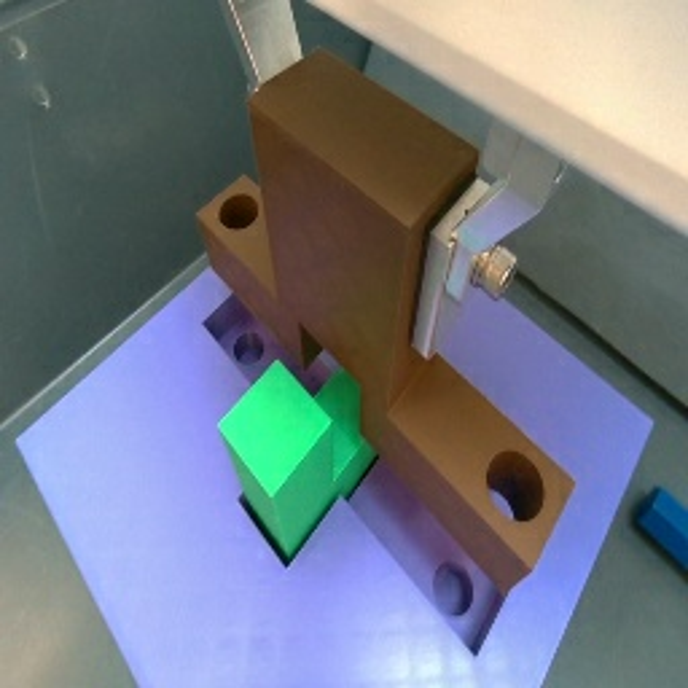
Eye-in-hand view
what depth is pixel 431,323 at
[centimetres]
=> 12.4 cm.
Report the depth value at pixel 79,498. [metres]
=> 0.193 m.
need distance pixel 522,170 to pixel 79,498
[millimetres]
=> 207 mm.
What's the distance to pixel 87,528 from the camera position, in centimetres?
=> 18.7 cm.
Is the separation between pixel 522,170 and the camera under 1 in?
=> No.
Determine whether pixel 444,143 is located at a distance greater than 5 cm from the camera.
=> Yes.
